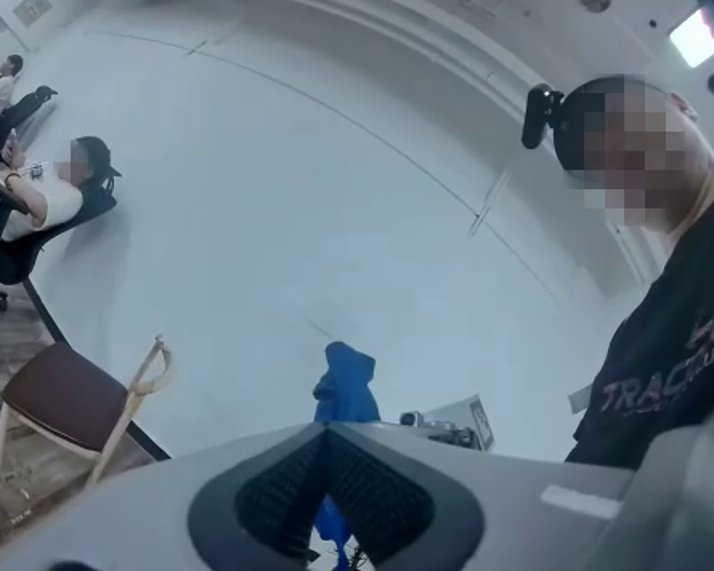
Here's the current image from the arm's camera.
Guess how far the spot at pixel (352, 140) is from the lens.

51.7in.

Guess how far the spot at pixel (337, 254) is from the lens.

46.2in.

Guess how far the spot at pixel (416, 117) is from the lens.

56.4in.

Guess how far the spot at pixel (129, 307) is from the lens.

36.0in.

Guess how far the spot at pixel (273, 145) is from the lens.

48.1in.

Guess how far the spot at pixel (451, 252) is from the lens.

51.0in.

